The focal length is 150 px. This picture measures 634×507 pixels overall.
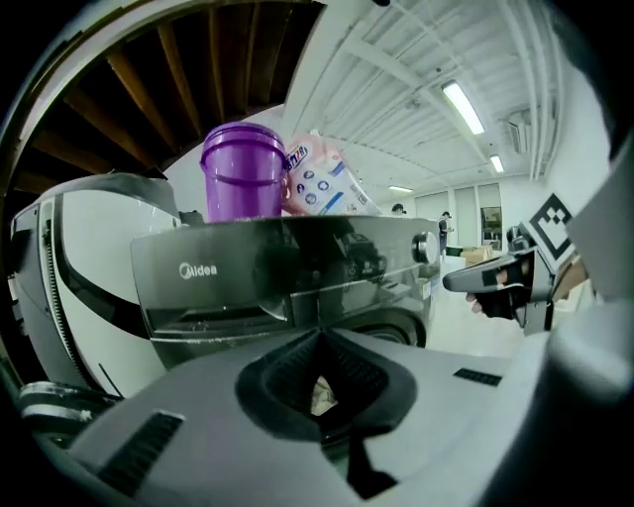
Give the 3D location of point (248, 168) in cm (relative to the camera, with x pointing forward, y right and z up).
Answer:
(20.2, -10.6, 13.4)

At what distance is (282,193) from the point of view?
28.9cm

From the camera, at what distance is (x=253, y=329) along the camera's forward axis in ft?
0.519

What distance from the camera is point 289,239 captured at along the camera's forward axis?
0.167m

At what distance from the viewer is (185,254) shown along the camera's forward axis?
5.25 inches

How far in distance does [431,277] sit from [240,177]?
41.2 centimetres

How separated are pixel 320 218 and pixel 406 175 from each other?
506.5 centimetres

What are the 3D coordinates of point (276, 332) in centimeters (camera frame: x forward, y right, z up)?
(16.6, -4.8, -9.3)

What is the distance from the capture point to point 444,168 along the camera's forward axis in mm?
3084

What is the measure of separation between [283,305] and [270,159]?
228 millimetres

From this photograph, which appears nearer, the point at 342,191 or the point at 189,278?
the point at 189,278

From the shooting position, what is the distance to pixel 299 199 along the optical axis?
0.920 ft

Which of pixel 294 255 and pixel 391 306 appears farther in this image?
pixel 391 306

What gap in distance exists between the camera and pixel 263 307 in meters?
0.161

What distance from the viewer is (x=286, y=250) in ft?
0.546

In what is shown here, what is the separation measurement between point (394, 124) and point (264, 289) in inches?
119.30

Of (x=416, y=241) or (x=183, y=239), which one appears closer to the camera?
(x=183, y=239)
